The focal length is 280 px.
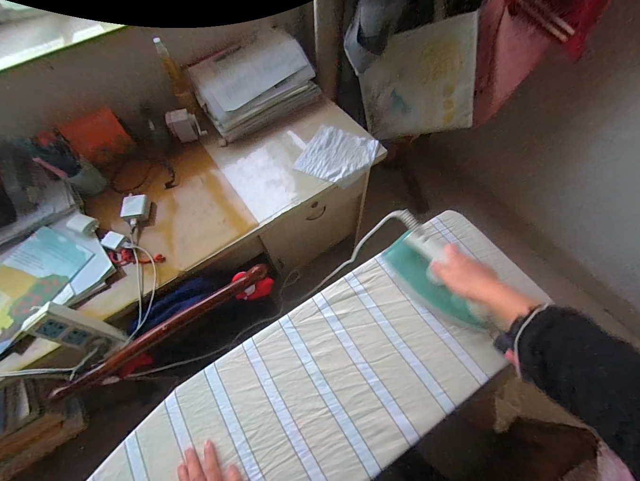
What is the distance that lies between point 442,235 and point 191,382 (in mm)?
607

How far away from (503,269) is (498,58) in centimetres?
61.9

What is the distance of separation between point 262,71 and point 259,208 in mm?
358

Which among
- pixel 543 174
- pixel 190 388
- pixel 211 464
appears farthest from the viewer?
pixel 543 174

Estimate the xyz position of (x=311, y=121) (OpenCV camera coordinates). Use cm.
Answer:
(-2.3, -33.6, 78.9)

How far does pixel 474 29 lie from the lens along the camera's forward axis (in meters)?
0.70

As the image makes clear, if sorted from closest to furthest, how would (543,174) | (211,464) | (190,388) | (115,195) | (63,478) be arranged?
(211,464), (190,388), (115,195), (63,478), (543,174)

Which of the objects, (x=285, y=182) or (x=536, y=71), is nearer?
(x=285, y=182)

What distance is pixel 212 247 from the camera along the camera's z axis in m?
0.66

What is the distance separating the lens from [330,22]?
0.74m

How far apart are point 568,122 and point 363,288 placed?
0.84 metres

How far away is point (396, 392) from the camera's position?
50.4 cm

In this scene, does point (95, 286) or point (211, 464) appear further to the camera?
point (95, 286)

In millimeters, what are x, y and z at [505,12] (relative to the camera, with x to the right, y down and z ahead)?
(458, -565, 692)

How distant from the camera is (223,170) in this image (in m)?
0.73

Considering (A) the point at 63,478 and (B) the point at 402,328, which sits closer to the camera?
(B) the point at 402,328

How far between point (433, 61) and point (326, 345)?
80.2 centimetres

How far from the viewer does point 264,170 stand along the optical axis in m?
0.73

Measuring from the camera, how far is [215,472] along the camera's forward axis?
465 mm

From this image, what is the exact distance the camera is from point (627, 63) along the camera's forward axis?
0.69 m

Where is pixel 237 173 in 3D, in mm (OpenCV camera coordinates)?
(-215, -173, 723)

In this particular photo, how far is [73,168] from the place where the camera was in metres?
0.65

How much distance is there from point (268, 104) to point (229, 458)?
0.77 m
